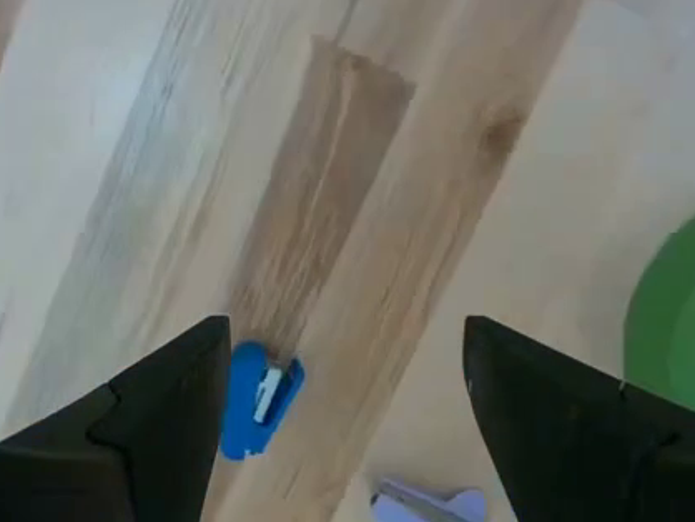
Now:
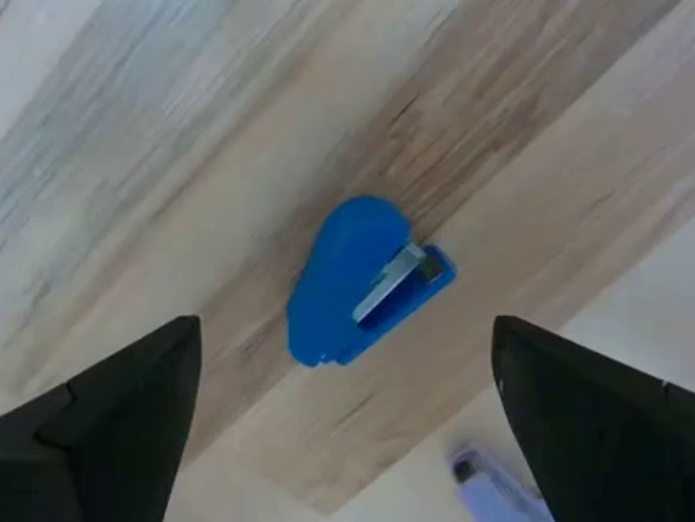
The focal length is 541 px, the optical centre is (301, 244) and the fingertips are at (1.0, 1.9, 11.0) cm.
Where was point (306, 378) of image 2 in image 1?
[251, 469]
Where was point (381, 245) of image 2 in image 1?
[254, 372]
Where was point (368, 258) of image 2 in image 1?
[252, 381]
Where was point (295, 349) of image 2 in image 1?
[230, 452]
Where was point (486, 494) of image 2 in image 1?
[395, 511]
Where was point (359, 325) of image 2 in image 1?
[262, 423]
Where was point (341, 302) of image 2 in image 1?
[245, 413]
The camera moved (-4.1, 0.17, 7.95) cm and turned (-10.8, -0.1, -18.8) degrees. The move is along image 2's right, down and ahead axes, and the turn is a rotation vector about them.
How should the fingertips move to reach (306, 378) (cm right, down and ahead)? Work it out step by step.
In image 1: (251, 469)
Lens distortion: small
Corrected for the turn = (251, 469) rotated by (10.8, 0.1, 18.8) degrees = (205, 333)
Shift in x = 205 - 306 = -101 px
Pixels from centre = 205 - 301 = -96 px
Depth = (focal length * move right - pixels from centre * move ahead) / shift = (541 * (-4.1) - (-96) * 7.95) / (-101) = (-2218.1 - (-763.2)) / (-101) = -1454.9 / (-101) = 14.4 cm
Right of the camera = (x - centre x) * depth / focal length = (306 - 301) * 14.4 / 541 = 0.1 cm
Down from the camera = (y - centre y) * depth / focal length = (378 - 244) * 14.4 / 541 = 3.6 cm
Offset = (right, down, depth) - fingertips = (0.1, 3.6, 14.4) - (1.0, 1.9, 11.0) = (-0.9, 1.7, 3.4) cm
Would closing now pinch that exact spot? no
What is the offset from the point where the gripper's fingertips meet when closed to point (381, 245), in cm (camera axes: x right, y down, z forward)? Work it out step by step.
In image 1: (254, 372)
Lens distortion: small
Corrected for the turn = (254, 372) rotated by (10.8, 0.1, 18.8) degrees = (235, 248)
Shift in x = 235 - 381 = -146 px
Pixels from centre = 235 - 301 = -66 px
Depth = (focal length * move right - pixels from centre * move ahead) / shift = (541 * (-4.1) - (-66) * 7.95) / (-146) = (-2218.1 - (-524.7)) / (-146) = -1693.4 / (-146) = 11.6 cm
Right of the camera = (x - centre x) * depth / focal length = (381 - 301) * 11.6 / 541 = 1.7 cm
Down from the camera = (y - centre y) * depth / focal length = (245 - 244) * 11.6 / 541 = 0.0 cm
Offset = (right, down, depth) - fingertips = (1.7, 0.0, 11.6) - (1.0, 1.9, 11.0) = (0.7, -1.9, 0.6) cm
Would closing now pinch that exact spot? maybe
